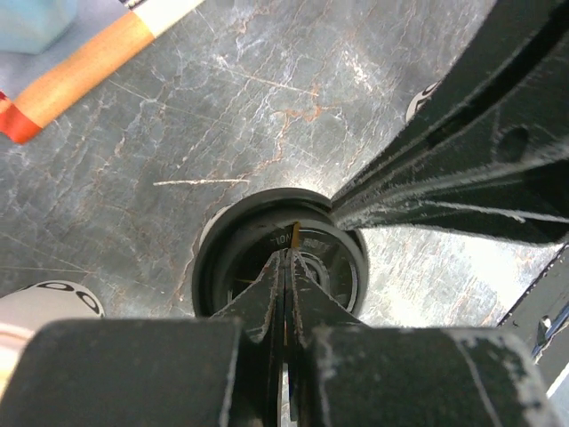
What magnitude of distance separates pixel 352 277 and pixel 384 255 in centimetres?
15.8

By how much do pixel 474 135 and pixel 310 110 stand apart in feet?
0.68

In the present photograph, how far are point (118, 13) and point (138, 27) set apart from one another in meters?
0.02

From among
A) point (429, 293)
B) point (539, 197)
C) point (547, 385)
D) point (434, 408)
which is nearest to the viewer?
point (434, 408)

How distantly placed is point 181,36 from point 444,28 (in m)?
0.23

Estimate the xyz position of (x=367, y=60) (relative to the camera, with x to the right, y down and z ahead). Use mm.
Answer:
(66, -130, 293)

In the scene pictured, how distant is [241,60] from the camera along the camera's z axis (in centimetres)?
25.9

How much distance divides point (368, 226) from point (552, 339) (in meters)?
0.39

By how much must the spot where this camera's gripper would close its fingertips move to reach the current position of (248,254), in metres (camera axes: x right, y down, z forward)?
(-0.016, -0.001, 0.001)

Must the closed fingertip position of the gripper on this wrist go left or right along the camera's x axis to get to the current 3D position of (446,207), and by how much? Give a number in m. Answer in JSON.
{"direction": "right", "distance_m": 0.059}

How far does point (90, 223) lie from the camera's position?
236mm

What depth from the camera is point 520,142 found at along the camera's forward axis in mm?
76

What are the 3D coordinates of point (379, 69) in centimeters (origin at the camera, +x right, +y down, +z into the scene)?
(7.7, -12.4, 29.7)

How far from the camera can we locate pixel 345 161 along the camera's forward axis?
0.966 feet

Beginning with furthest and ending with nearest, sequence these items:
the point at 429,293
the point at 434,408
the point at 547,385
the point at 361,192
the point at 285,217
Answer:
the point at 547,385
the point at 429,293
the point at 285,217
the point at 361,192
the point at 434,408

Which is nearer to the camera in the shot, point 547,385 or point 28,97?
point 28,97

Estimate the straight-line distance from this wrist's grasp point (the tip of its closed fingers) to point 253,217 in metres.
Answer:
0.02

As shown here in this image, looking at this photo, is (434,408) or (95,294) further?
(95,294)

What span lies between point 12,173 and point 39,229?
3.9 centimetres

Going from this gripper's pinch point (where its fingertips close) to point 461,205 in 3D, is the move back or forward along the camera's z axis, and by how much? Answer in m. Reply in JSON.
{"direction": "back", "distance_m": 0.037}

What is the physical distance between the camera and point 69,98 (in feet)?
0.71

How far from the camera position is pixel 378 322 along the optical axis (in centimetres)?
32.0

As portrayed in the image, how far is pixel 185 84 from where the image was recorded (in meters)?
0.25

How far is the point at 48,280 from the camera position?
23.1 cm

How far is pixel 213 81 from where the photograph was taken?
0.25 meters

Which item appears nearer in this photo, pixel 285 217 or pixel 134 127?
pixel 285 217

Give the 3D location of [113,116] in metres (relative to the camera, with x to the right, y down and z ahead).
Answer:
(-0.120, -0.066, 0.235)
